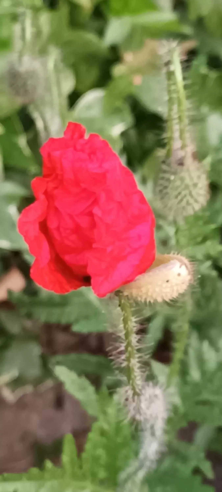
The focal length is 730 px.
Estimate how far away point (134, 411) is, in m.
0.230
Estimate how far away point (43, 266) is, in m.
0.187
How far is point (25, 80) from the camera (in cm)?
32.3
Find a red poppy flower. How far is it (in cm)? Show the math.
Pixel: (86, 217)
Opposite edges: (71, 123), (98, 295)
Size in the image = √((98 − 71)² + (295 − 123)²) = 174 px
Actual size ≈ 4.4 cm
Distance = focal length × actual size ÷ size in the image = 730 × 4.4 ÷ 174 = 18.5 cm
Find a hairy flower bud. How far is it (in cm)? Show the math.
Pixel: (182, 183)
Opposite edges: (179, 140), (179, 220)
Size in the image = 220 − 140 = 80 px
Actual size ≈ 2.7 cm
Distance = focal length × actual size ÷ size in the image = 730 × 2.7 ÷ 80 = 24.6 cm
